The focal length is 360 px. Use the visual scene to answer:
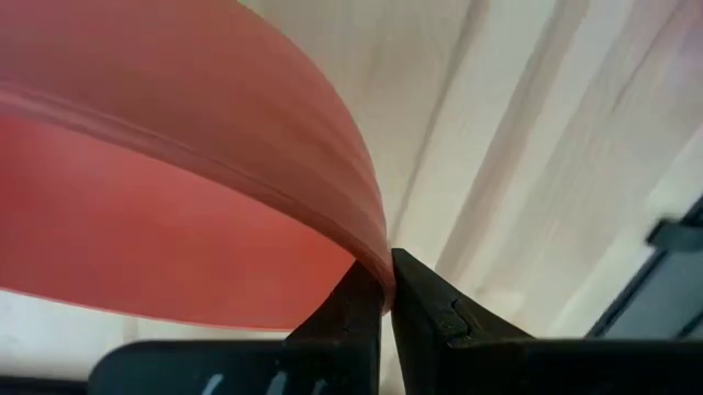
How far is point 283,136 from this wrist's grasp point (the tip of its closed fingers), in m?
0.06

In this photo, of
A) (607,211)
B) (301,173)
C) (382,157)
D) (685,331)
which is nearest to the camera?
(301,173)

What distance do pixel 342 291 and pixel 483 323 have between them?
2.7 centimetres

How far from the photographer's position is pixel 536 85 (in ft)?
0.73

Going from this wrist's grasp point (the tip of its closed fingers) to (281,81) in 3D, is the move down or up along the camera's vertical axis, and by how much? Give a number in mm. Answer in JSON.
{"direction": "up", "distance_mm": 45}

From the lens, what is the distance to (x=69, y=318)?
0.29 meters

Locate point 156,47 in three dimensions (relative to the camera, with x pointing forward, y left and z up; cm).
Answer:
(6.0, 3.4, 2.6)

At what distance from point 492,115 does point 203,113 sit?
21.3 cm

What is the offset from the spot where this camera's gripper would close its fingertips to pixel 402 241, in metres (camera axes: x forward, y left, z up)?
(0.170, -0.028, -0.013)

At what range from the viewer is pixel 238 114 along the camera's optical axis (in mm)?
64

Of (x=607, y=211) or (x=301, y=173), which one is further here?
(x=607, y=211)

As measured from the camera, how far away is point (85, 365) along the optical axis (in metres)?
0.32

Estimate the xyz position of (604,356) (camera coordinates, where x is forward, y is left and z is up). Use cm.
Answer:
(3.4, -2.4, -1.5)

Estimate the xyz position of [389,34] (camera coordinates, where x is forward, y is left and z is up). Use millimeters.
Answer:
(202, -20, 96)

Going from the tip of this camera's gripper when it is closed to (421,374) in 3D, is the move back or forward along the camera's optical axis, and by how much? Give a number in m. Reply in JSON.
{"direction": "back", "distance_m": 0.041}

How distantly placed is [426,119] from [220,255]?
0.491 feet

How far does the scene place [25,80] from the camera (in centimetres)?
4.6

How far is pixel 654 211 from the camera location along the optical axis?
0.29 meters

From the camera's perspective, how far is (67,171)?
137 mm

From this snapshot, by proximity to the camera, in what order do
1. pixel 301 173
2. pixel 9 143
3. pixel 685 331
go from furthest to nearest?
pixel 685 331 > pixel 9 143 > pixel 301 173

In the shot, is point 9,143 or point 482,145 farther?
point 482,145

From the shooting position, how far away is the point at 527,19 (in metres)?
0.20

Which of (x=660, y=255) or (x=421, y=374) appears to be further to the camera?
(x=660, y=255)

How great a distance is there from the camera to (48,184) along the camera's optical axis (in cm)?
13.5

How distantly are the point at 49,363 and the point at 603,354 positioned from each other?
0.43m

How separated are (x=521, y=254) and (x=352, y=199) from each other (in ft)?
0.87

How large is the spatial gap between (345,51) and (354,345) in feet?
0.65
